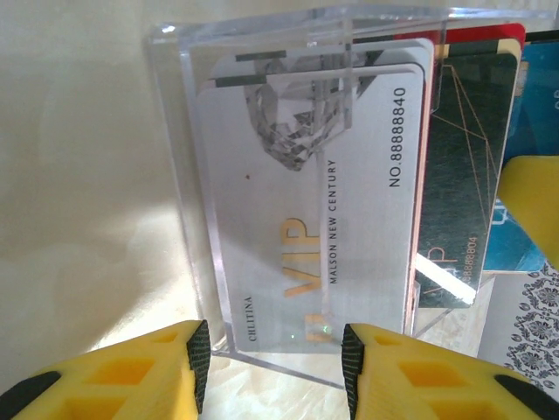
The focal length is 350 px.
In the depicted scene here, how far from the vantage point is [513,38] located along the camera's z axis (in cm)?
8.5

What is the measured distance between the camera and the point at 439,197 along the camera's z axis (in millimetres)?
107

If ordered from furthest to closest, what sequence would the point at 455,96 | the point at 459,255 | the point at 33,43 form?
the point at 459,255 > the point at 455,96 > the point at 33,43

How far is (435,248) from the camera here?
0.380 feet

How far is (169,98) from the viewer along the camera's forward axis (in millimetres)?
91

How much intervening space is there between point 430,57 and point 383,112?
0.016 meters

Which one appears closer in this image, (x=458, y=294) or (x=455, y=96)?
(x=455, y=96)

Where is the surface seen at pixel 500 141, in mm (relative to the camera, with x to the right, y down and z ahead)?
(64, -20, 96)

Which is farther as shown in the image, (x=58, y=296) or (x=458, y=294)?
(x=458, y=294)

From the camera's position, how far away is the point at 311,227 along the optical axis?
97mm

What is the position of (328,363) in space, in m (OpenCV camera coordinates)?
(0.030, 0.083, 0.189)

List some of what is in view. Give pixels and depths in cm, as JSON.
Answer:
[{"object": "card stand", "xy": [179, 131], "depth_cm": 9.5}]

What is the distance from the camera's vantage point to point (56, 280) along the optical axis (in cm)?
8.1

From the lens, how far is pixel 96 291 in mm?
88

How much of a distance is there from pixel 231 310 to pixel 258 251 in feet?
0.084

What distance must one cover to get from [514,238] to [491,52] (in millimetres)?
71

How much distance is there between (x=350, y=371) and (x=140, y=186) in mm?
72

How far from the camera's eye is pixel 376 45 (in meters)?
0.078
